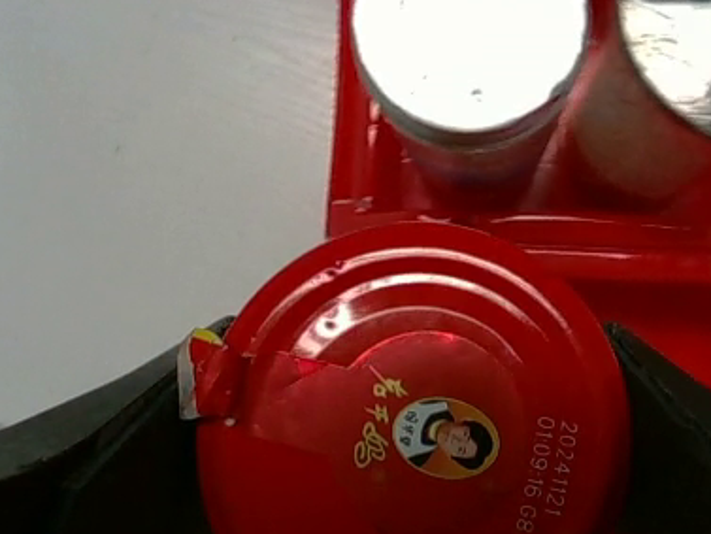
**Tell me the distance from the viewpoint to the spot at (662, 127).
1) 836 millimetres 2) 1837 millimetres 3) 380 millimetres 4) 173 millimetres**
4

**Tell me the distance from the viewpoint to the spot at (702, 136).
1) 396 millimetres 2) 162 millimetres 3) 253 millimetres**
2

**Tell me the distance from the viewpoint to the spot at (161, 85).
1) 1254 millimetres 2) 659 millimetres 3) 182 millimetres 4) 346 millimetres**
4

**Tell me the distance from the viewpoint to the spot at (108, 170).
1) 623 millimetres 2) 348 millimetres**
2

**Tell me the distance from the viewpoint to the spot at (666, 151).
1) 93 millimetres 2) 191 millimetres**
2

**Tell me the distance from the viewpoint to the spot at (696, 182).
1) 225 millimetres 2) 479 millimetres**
1

